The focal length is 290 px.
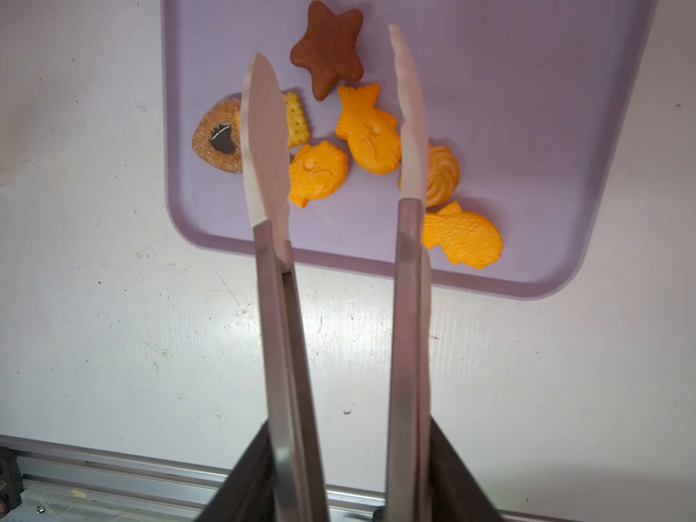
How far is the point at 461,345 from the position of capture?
23.8cm

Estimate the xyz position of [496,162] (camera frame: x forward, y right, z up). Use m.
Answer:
(0.209, 0.108, 0.066)

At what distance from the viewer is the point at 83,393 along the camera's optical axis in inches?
12.07

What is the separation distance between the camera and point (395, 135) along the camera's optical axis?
0.665 ft

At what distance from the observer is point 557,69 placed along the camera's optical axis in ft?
0.630

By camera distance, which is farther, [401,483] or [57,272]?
[57,272]

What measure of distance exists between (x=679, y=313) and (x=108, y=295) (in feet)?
1.548

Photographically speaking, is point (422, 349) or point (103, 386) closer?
point (422, 349)

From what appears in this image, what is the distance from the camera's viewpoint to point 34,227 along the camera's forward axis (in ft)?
0.908

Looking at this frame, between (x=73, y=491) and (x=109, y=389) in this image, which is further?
(x=73, y=491)

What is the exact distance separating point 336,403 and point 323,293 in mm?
96

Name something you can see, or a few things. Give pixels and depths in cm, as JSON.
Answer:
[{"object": "cookies", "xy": [369, 136], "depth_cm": 20.3}]

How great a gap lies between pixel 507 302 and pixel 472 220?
73mm

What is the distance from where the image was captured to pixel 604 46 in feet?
0.609

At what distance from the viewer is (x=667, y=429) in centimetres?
22.4

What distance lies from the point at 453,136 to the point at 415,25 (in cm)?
7.4

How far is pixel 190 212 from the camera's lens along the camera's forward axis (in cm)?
25.1

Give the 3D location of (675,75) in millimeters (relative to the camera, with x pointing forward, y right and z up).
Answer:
(183, 211, 111)
